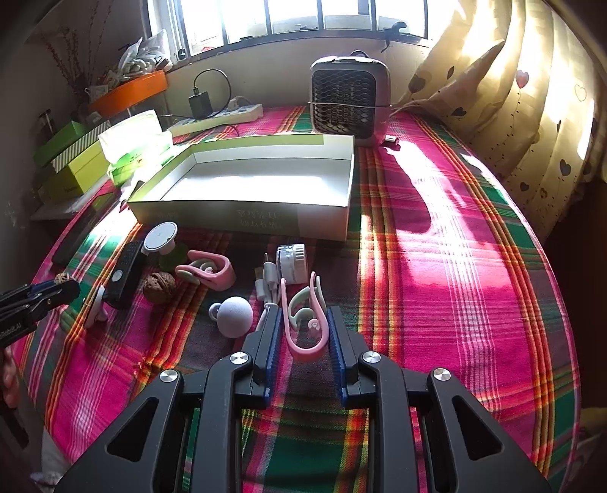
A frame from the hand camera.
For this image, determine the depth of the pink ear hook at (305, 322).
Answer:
118 mm
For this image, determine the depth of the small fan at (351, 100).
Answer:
254 mm
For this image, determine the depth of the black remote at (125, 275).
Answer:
159 mm
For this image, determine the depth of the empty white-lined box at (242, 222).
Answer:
195 mm
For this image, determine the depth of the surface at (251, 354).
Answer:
83 mm
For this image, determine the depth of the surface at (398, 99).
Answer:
446 mm
